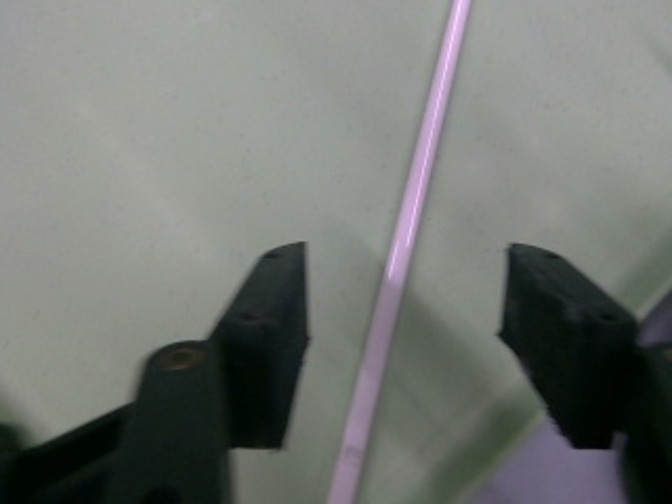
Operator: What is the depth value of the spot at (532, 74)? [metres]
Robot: About 0.136 metres
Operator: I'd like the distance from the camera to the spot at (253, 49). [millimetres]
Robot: About 142 millimetres
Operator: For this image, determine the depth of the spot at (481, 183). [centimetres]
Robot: About 13.5 centimetres
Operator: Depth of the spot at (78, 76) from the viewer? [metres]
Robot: About 0.144 metres
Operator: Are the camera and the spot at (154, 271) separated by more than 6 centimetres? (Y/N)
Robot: Y
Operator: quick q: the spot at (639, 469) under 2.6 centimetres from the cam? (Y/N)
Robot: N
